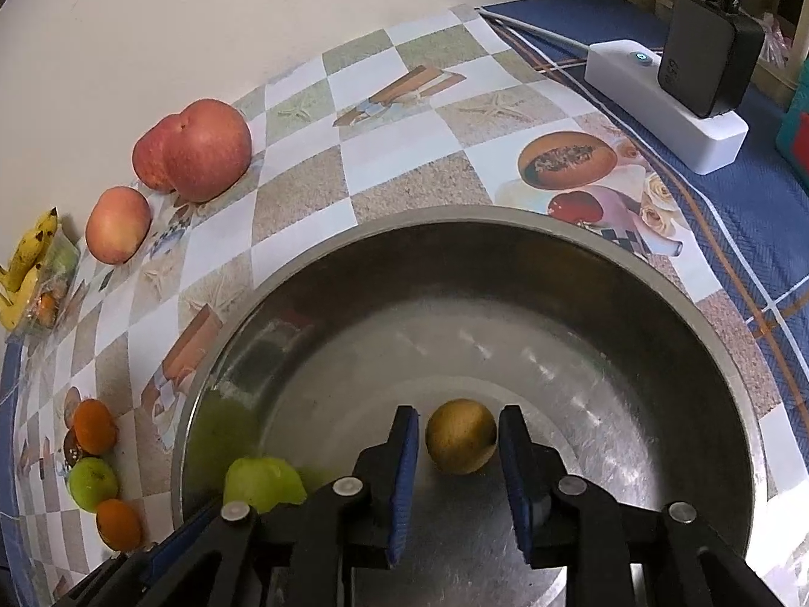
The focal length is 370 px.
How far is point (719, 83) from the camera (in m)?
0.122
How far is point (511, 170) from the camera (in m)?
0.173
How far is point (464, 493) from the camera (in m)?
0.133
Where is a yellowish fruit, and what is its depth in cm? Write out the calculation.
Position in the image: (461, 428)
Edges: (461, 398), (461, 474)
Size in the image = 474 - 398 = 76 px
Real size: about 2.7 cm
Depth = focal length * real size / size in the image = 370 * 2.7 / 76 = 13.1 cm
